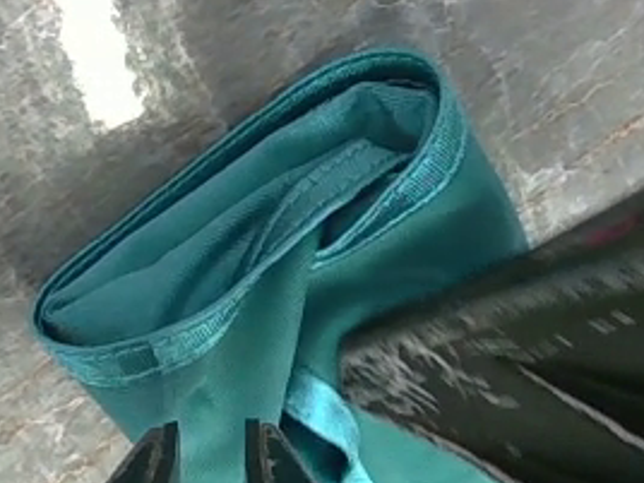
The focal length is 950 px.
Roughly how much farther back than pixel [243, 332] is pixel [604, 85]?
[A] 5 cm
[B] 10 cm
A

How far is pixel [359, 311] from where the picture was taken?
[A] 17 cm
[B] 7 cm
[C] 11 cm
[D] 27 cm
A

How far from the camera would you say pixel [371, 135] is?
[A] 8 cm
[B] 5 cm
[C] 17 cm
[D] 11 cm
C

